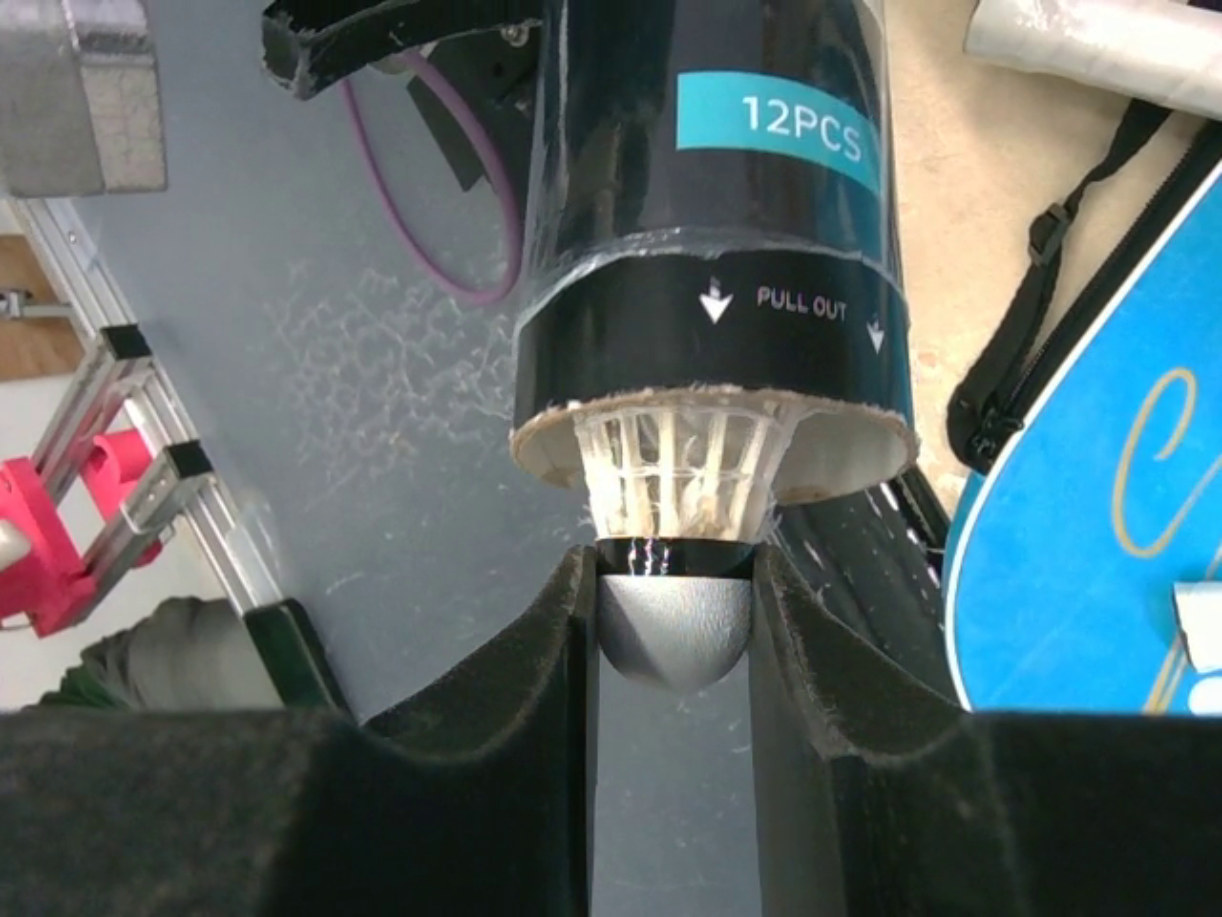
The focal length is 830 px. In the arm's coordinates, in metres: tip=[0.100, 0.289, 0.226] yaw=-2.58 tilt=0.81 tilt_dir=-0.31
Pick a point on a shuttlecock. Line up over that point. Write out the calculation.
Shuttlecock: pixel (686, 453)
Going straight down, the gripper lands at: (990, 370)
Offset right in the picture: about 0.010 m, after correcting for the viewing angle (in raw pixels, the point is left of the landing spot)
Offset up in the picture: about 0.024 m, after correcting for the viewing angle (in raw pixels, the point is below the landing spot)
Picture right, in the arm's axes = (cos(yaw), sin(yaw)) = (cos(-2.58), sin(-2.58)) = (-0.846, -0.533)
Picture up, in the arm's axes = (-sin(yaw), cos(yaw)) = (0.533, -0.846)
Move = offset right * picture right + offset up * picture up = 0.010 * (-0.846, -0.533) + 0.024 * (0.533, -0.846) = (0.004, -0.026) m
New position = tip + move = (0.100, 0.289) + (0.004, -0.026) = (0.104, 0.263) m
Length of the move = sqrt(0.004^2 + (-0.026)^2) = 0.026 m
Already lined up (within 0.02 m)? 0.026 >= 0.02, so no
